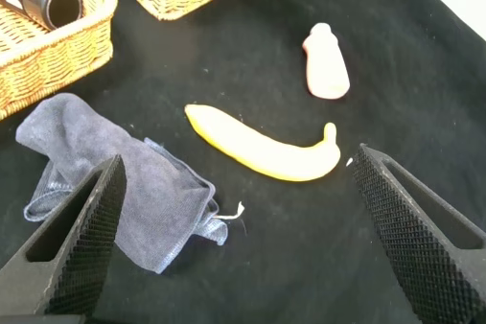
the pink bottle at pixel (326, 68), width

Approx. 4.8 cm

